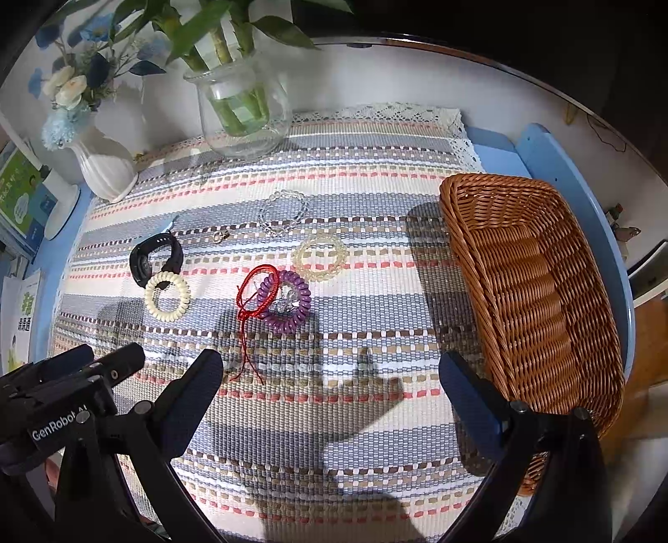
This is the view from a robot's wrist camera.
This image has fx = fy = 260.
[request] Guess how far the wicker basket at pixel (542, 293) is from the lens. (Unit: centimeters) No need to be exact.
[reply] Close to 21 cm.
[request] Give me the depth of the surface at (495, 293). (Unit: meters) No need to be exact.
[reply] 0.21 m.
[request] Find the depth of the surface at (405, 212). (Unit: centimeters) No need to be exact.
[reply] 27 cm, roughly.
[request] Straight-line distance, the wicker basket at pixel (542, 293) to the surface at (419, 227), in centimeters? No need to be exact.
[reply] About 16 cm apart.
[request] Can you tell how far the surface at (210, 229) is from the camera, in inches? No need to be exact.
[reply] 11 in or so.
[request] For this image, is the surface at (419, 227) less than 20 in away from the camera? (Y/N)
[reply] Y
